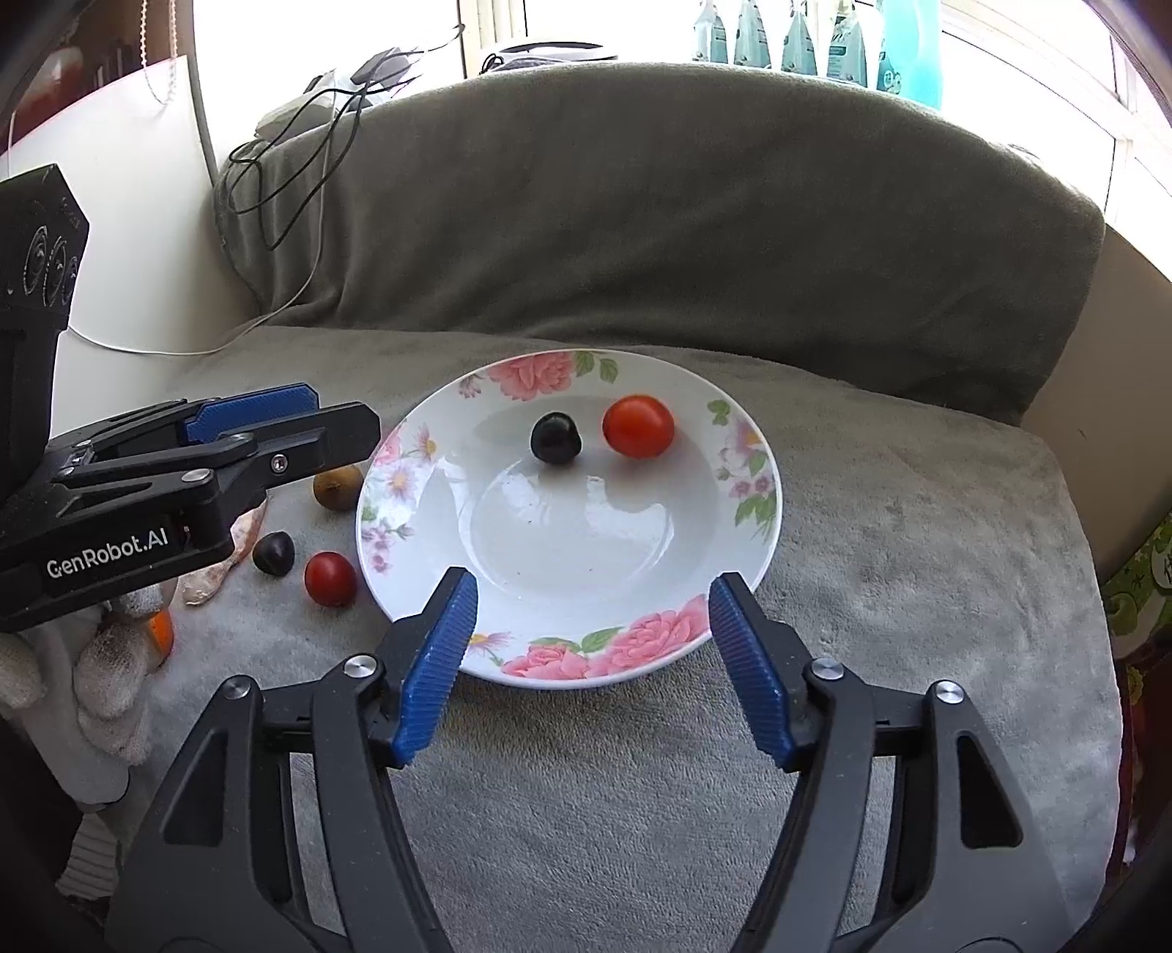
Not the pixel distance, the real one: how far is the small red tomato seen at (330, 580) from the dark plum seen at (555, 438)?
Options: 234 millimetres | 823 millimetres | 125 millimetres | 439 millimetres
125 millimetres
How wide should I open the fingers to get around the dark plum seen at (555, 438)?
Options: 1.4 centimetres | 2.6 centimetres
2.6 centimetres
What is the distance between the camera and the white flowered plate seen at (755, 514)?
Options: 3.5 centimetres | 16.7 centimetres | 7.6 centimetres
16.7 centimetres
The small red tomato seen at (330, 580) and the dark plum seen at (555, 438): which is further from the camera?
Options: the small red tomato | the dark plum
the dark plum
